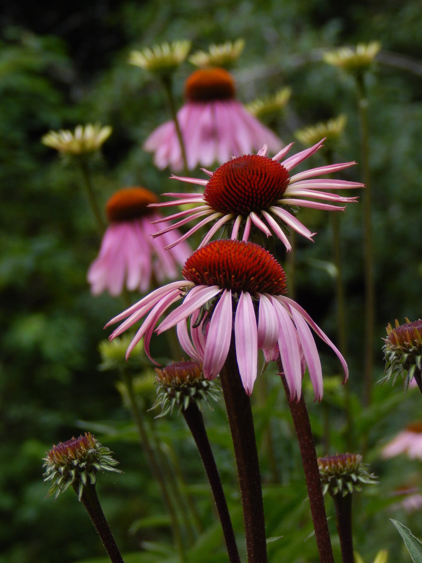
the flower disc florets at (x=236, y=267) distance from viewpoint: 32.0 cm
range the drooping pink petal at (x=246, y=341) to the cluster of buds at (x=76, y=464): 7.4 cm
camera depth of the drooping pink petal at (x=246, y=341): 29.8 cm
point (x=242, y=423) depth value: 31.3 cm
the pink coneflower at (x=237, y=310) depth value: 30.8 cm
sensor-to-point (x=348, y=482) distance: 34.5 cm
the cluster of buds at (x=76, y=464) z distance from camera: 31.6 cm
Distance (the pink coneflower at (x=237, y=310), the flower disc florets at (x=236, y=267)): 1.9 cm
